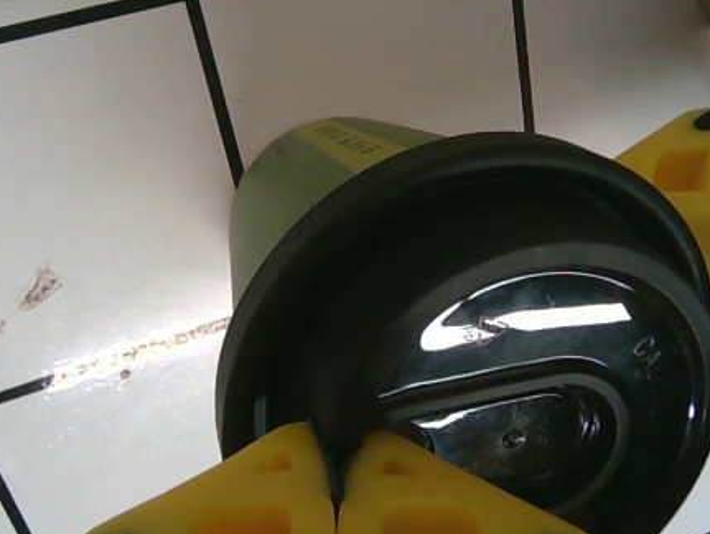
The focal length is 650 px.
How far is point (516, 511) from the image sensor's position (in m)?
0.072

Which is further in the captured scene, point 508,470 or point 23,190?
point 23,190

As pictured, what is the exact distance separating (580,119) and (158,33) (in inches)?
5.67

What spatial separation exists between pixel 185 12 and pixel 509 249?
5.07 inches

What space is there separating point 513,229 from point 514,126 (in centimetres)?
14.1

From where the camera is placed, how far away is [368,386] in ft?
0.278

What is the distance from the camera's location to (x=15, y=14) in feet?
0.524

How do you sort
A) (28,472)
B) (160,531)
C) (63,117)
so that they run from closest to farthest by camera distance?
(160,531)
(63,117)
(28,472)

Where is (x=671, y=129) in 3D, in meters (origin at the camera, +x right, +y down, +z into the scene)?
(0.072, -0.031, 0.149)

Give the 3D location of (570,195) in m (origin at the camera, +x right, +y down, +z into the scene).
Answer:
(0.033, -0.011, 0.101)

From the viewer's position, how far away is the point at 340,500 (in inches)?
2.91

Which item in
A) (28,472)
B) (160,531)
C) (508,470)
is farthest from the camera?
(28,472)

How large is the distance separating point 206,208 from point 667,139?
12.6 centimetres

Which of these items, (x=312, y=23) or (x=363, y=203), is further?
(x=312, y=23)

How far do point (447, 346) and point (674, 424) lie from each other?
0.152 feet

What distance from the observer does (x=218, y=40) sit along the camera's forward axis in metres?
0.179

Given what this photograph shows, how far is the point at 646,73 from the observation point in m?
0.230

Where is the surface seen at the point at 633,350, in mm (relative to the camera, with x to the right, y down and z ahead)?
(43, 13, 103)

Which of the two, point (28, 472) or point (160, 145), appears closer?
point (160, 145)

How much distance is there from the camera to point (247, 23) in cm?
18.0

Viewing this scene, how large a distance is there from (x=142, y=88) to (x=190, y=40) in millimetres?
19

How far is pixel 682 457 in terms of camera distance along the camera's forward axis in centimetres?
11.3

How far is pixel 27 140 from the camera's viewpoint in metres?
0.172
